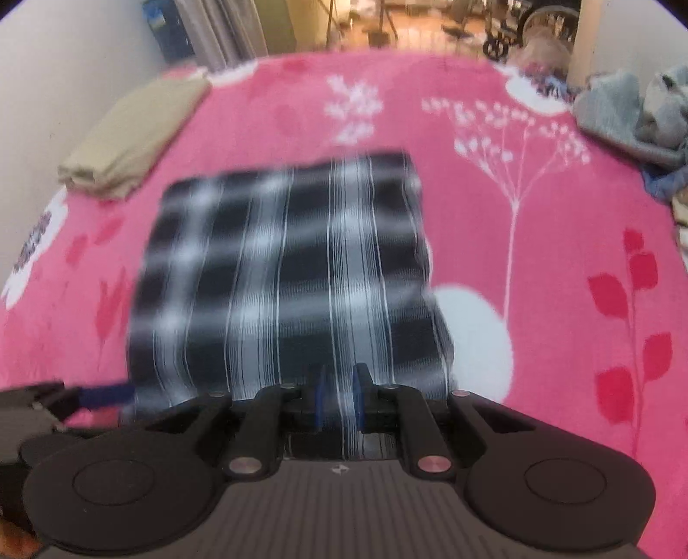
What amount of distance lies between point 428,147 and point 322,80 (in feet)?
0.71

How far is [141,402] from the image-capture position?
18.4 cm

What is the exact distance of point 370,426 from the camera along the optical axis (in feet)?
0.28

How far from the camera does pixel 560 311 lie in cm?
20.2

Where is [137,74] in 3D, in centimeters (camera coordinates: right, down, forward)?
(-89.8, -91.9, 100.1)

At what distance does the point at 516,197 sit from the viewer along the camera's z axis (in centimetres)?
25.7

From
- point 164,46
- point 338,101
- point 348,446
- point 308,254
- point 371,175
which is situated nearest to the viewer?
point 348,446

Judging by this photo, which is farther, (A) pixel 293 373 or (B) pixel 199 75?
(B) pixel 199 75

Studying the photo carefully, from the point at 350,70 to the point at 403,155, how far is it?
243mm

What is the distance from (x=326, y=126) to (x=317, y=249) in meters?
0.20

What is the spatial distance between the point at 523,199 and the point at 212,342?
27.5 centimetres

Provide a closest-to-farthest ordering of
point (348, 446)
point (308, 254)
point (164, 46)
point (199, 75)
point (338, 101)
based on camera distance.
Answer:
point (348, 446), point (308, 254), point (338, 101), point (199, 75), point (164, 46)

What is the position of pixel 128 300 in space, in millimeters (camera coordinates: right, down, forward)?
(-199, 17, 254)

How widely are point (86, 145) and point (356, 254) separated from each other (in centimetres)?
49.7

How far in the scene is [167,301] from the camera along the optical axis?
0.20 m

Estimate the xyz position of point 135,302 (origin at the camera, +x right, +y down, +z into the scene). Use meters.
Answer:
(-0.160, 0.016, 0.213)

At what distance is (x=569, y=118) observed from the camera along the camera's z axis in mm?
309

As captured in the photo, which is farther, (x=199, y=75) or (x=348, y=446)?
(x=199, y=75)

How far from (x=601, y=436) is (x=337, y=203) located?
0.816 ft

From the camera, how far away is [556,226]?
23.8 centimetres

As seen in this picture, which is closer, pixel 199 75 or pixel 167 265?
pixel 167 265

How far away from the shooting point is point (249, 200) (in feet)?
0.78

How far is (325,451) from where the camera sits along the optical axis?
0.521 feet
